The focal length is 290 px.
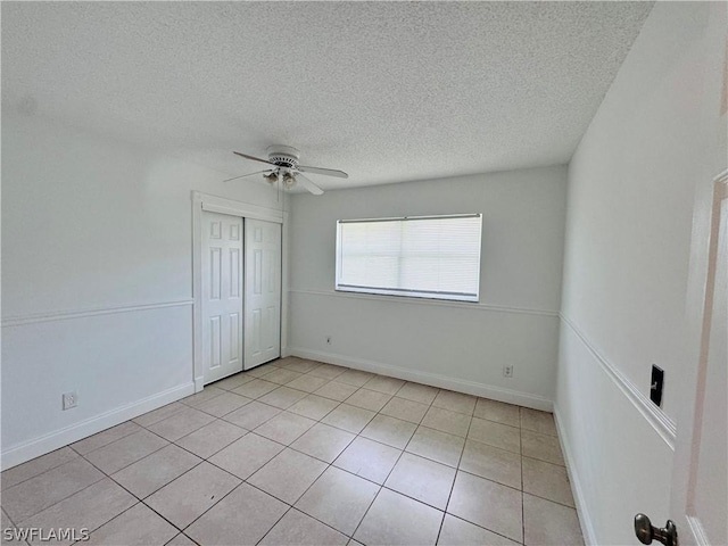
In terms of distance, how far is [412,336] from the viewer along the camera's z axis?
11.1ft

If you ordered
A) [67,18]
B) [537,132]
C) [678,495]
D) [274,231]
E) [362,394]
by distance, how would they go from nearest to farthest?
[678,495] → [67,18] → [537,132] → [362,394] → [274,231]

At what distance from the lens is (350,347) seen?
12.5ft

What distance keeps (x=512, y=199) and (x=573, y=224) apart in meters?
0.71

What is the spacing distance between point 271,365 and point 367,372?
1292 mm

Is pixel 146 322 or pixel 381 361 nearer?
pixel 146 322

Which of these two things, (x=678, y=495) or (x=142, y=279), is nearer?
(x=678, y=495)

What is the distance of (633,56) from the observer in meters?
1.18

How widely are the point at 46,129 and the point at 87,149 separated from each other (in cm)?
23

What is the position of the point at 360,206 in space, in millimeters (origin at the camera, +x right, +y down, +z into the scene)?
(-50, -836, 3660)

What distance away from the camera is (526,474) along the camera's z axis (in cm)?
195

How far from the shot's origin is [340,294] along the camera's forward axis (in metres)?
3.82

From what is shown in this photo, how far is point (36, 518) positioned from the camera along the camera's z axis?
154 centimetres

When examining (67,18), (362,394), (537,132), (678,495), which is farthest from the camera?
(362,394)

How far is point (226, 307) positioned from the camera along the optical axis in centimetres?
337

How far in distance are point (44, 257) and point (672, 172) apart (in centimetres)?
332

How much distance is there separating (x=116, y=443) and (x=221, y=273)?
5.57ft

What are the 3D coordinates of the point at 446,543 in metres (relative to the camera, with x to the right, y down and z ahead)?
(0.41, 1.36, 1.46)

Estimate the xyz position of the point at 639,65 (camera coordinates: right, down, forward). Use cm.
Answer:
(106, -79, 111)

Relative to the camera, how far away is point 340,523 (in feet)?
5.11

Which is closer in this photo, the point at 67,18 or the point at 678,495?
the point at 678,495

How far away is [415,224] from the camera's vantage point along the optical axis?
3.37 meters

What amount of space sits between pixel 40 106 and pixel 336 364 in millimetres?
3490
